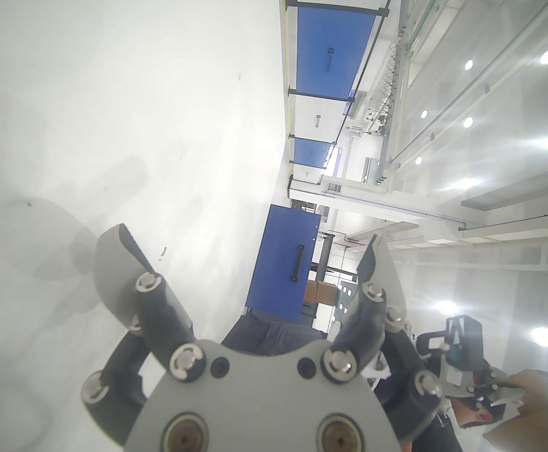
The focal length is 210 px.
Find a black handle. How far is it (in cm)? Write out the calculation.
Pixel: (301, 247)
Opposite edges: (294, 281), (302, 244)
Span in pixels = √((302 - 294)² + (281 - 244)²) = 38 px
True span ≈ 14.0 cm
Depth = focal length × true span / span in pixels = 210 × 14.0 / 38 = 77.4 cm
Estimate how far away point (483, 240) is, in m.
4.632
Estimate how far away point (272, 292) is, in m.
0.757
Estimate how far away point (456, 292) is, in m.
4.906
